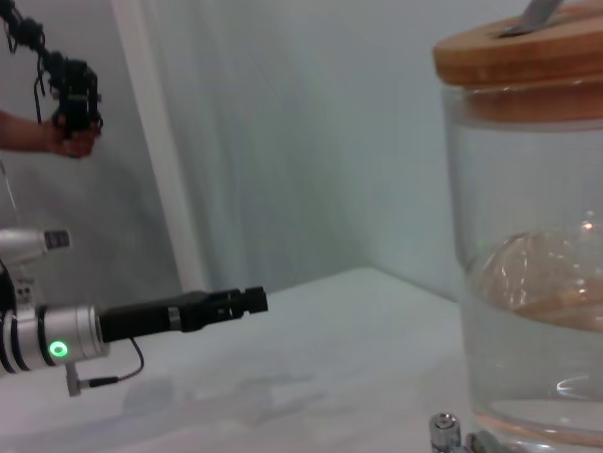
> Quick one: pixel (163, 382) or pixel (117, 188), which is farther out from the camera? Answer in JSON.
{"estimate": "pixel (117, 188)"}
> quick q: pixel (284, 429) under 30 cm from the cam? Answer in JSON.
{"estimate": false}
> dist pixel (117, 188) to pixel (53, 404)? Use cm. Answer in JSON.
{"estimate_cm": 84.4}
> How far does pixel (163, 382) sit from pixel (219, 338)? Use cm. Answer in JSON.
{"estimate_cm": 10.4}
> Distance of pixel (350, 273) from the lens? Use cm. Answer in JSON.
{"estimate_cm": 91.0}
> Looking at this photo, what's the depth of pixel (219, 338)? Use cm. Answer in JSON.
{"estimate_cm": 76.1}
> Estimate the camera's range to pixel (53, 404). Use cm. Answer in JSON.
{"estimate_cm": 66.5}
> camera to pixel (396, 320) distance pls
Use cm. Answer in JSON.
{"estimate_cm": 73.8}
